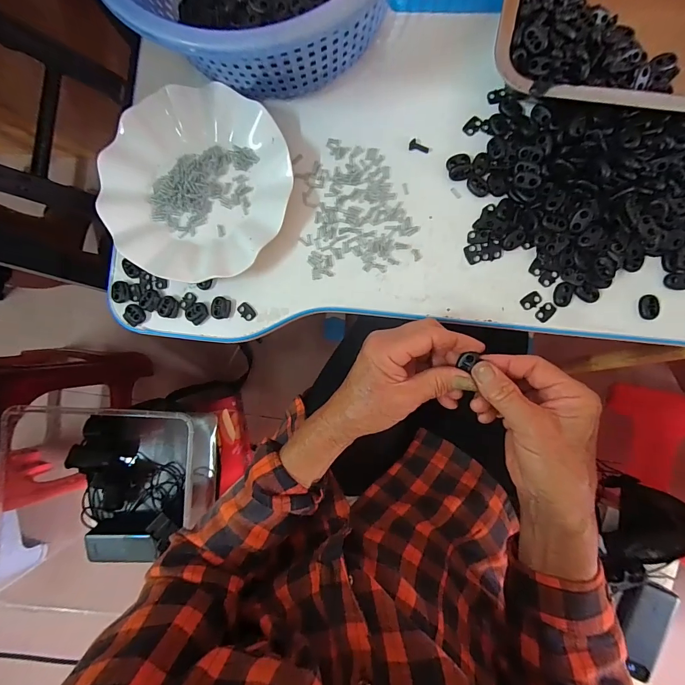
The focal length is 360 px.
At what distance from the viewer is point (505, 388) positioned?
0.276m

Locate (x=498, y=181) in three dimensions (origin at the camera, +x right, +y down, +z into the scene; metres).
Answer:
(0.145, -0.149, 0.332)

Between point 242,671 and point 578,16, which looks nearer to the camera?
point 242,671

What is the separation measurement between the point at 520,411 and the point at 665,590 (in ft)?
2.299

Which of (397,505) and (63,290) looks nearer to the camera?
(397,505)

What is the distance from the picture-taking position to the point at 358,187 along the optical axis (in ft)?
1.147

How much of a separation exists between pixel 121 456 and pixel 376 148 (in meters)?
0.689

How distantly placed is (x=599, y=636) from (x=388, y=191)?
41.1 centimetres

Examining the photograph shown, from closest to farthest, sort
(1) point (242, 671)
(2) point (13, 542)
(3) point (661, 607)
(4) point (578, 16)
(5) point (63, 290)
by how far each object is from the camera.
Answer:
(1) point (242, 671)
(4) point (578, 16)
(3) point (661, 607)
(2) point (13, 542)
(5) point (63, 290)

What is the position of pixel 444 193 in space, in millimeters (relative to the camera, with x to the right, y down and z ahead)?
(97, -143, 342)

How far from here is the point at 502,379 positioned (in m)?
0.279

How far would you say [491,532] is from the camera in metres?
0.401

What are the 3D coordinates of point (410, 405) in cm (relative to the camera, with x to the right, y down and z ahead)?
(5.4, 5.1, 28.8)

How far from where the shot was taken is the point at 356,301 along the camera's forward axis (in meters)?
0.345

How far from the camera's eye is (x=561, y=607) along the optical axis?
0.911 feet

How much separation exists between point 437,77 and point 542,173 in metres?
0.143

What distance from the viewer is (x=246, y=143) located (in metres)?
0.355

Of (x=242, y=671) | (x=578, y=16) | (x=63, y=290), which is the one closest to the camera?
(x=242, y=671)

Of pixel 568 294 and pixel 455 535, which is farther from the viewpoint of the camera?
pixel 455 535

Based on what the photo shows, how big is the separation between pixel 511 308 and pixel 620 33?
0.259 metres

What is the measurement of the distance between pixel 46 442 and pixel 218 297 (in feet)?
3.765

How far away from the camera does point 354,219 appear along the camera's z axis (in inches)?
13.71

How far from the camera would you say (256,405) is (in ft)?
3.479
